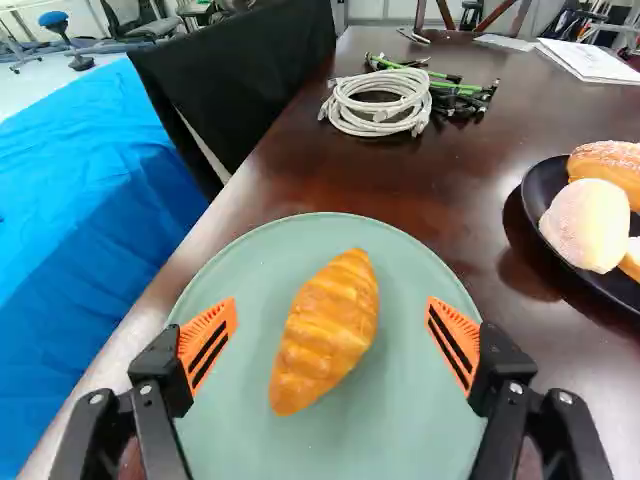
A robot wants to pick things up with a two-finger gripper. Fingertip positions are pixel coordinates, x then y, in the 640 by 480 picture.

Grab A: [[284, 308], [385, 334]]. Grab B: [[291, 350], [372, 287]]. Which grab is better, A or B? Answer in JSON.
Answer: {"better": "A", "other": "too_narrow"}

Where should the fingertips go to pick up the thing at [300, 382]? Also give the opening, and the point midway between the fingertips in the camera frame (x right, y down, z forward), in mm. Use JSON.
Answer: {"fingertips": [[281, 309], [389, 332]], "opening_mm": 90, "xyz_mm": [3, 57, 195]}

